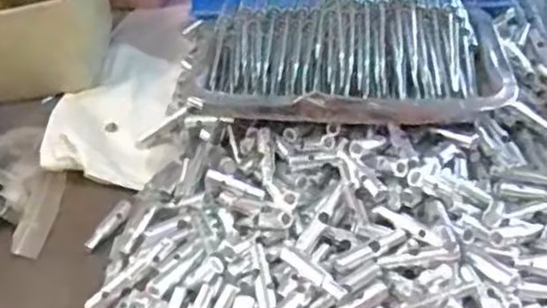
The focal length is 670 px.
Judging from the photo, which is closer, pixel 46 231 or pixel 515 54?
pixel 46 231

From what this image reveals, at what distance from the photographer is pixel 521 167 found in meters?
0.509

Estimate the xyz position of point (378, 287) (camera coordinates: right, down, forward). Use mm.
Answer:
(64, 81, 406)

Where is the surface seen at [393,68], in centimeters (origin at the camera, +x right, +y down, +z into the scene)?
(9.8, -7.0, 54.5)

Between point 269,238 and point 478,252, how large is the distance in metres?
0.137

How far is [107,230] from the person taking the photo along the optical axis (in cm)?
51.0

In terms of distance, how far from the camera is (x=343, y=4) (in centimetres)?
57.1

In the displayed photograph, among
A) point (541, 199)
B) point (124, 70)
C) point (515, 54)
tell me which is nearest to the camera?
point (541, 199)

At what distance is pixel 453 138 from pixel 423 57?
0.082 meters

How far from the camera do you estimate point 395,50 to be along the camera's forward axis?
0.551 meters

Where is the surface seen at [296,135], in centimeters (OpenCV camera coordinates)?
(1.8, -1.5, 51.9)

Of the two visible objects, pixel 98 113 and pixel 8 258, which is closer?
pixel 8 258

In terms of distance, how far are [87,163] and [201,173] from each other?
0.108 metres

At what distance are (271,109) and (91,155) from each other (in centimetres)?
16.7

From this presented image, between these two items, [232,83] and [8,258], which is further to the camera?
[232,83]

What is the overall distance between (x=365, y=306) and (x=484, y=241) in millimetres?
89

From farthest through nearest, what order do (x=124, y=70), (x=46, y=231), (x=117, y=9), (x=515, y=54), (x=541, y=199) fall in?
1. (x=117, y=9)
2. (x=124, y=70)
3. (x=515, y=54)
4. (x=46, y=231)
5. (x=541, y=199)

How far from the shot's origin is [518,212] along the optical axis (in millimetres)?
465

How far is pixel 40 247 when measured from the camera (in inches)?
20.05

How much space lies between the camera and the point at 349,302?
1.339ft

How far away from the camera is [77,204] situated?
0.549 meters

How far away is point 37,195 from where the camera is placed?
54.8cm
